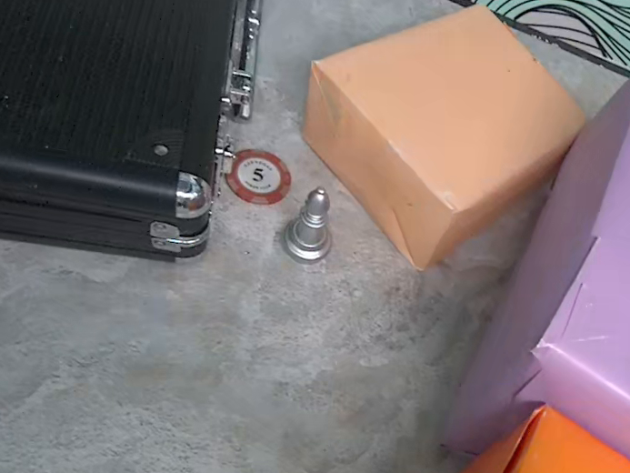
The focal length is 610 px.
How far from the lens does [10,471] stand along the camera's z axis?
0.309m

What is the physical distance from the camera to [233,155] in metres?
0.417

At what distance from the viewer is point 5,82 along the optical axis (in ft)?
1.131

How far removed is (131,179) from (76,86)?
0.186ft

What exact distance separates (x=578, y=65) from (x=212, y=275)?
1.370 feet

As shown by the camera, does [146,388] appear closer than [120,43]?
Yes

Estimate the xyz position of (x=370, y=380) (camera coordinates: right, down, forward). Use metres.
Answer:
(0.034, 0.079, 0.355)

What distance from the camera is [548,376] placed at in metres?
0.242

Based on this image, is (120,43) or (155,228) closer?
(155,228)

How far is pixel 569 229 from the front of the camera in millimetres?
304

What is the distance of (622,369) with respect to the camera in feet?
0.765

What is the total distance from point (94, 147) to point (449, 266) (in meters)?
0.210

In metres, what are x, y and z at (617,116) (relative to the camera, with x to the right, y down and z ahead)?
(0.187, -0.071, 0.353)

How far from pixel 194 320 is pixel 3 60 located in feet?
0.468

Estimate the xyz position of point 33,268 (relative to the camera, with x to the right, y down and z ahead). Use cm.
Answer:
(-13.4, 1.8, 36.3)

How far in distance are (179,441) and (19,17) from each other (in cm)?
21.2

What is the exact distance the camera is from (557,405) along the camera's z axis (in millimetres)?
247

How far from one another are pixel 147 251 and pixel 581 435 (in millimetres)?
243

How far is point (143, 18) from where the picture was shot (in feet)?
1.272

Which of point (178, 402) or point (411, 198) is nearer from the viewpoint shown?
point (178, 402)

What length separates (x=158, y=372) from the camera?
0.342 m
